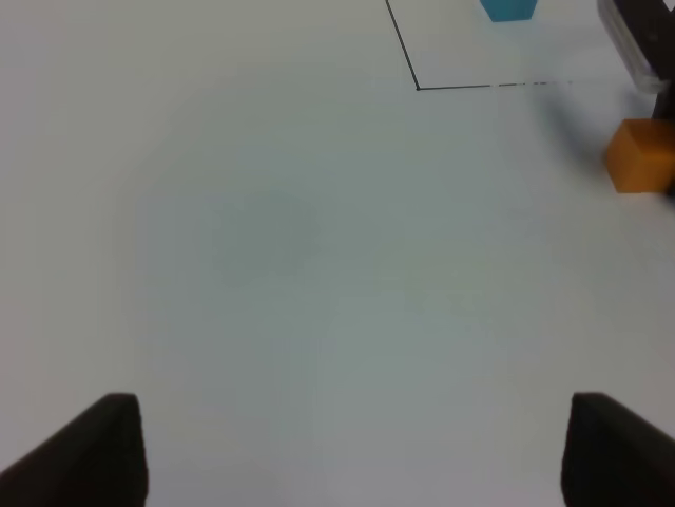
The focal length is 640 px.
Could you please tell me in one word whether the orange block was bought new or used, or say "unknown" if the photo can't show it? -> Unknown
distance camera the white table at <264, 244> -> Approximately 40.7cm
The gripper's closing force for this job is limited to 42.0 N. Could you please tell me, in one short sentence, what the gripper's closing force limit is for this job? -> The gripper's closing force limit is 42.0 N.
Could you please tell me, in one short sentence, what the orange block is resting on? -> The orange block is resting on the pale, smooth surface.
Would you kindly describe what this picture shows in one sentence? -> The picture shows a mostly empty pale surface with thin black lines, a blue object at the top edge, an orange block beside a dark and grey device at the right, and two dark gripper tips at the bottom corners.
